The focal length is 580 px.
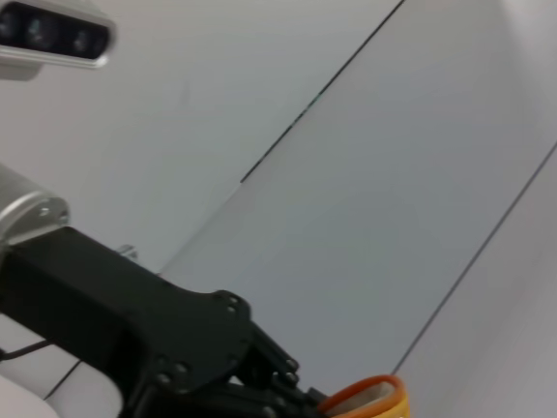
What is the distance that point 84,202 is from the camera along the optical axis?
77.5 centimetres

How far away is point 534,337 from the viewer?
0.554 metres

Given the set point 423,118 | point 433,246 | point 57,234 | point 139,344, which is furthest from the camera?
point 423,118

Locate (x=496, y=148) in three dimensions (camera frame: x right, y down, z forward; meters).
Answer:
(0.267, -0.074, 0.715)

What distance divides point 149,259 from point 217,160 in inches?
6.98

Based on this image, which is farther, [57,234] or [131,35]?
[131,35]

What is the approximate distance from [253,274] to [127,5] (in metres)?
0.374

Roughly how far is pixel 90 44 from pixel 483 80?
0.675m

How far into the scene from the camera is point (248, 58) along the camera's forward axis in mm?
864

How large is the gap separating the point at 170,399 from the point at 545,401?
449 millimetres

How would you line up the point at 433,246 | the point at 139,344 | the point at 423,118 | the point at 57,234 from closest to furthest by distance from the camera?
the point at 139,344, the point at 57,234, the point at 433,246, the point at 423,118

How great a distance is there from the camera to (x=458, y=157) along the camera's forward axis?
73.5 centimetres

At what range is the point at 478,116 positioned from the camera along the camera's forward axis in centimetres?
76.3

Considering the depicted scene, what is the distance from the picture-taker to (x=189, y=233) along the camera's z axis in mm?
886

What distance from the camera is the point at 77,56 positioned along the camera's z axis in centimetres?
22.9

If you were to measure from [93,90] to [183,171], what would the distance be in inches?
6.76

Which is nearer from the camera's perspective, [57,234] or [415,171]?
[57,234]

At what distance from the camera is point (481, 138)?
2.418 feet

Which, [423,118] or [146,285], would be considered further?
[423,118]

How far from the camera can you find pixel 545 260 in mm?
596

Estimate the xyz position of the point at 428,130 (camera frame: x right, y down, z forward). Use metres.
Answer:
(0.204, -0.107, 0.792)

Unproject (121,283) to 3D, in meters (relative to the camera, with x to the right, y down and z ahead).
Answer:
(-0.056, 0.027, 0.211)

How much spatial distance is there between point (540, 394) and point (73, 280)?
0.463 m
